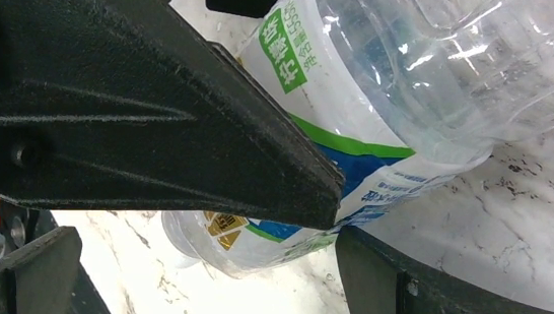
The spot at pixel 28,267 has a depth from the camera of 10cm.
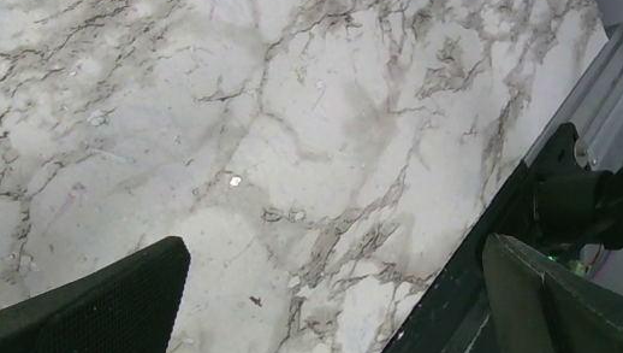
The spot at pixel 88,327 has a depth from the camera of 10cm.
